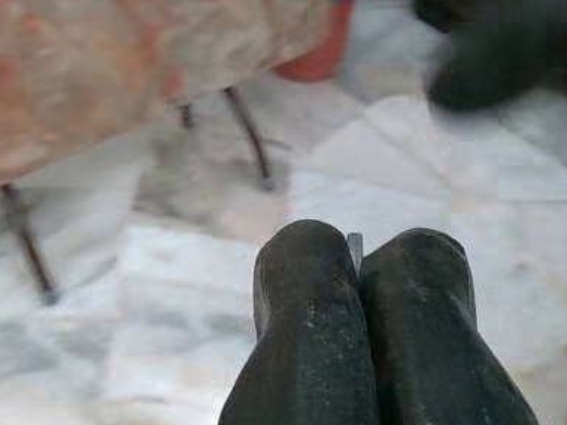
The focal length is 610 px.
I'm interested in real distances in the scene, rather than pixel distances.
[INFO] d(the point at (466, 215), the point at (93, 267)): 71.7 cm
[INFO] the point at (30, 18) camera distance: 81.6 cm
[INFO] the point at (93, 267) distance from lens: 110.4 cm
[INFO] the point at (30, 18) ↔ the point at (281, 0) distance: 42.4 cm
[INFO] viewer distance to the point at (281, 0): 105.9 cm
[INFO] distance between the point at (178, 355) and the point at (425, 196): 58.9 cm
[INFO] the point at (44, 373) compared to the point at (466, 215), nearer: the point at (44, 373)
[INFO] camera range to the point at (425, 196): 122.6 cm
